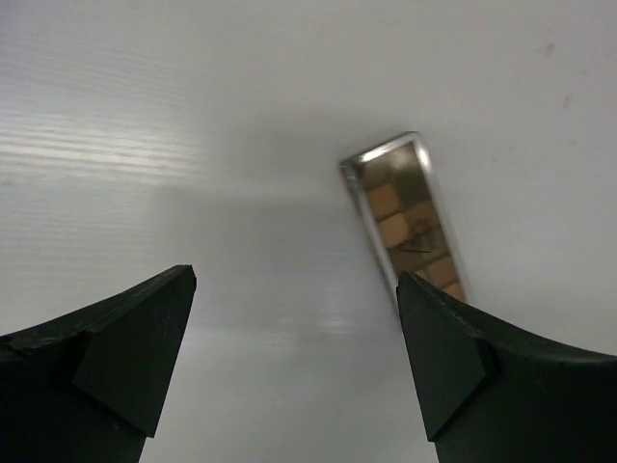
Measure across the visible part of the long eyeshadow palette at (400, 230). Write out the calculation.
True span ≈ 4.8 cm
Edge pixels: (371, 242), (438, 215)
Apparent span = sqrt((438 - 371)^2 + (242 - 215)^2) = 72 px
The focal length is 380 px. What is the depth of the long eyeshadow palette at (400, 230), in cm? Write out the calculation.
Distance from the camera = focal length * true span / apparent span = 380 * 4.8 / 72 = 25.3 cm
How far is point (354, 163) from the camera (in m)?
0.23
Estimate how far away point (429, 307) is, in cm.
11.0
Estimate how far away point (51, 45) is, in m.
0.19
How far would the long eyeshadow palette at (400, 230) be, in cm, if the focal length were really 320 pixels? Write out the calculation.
Distance from the camera = focal length * true span / apparent span = 320 * 4.8 / 72 = 21.3 cm
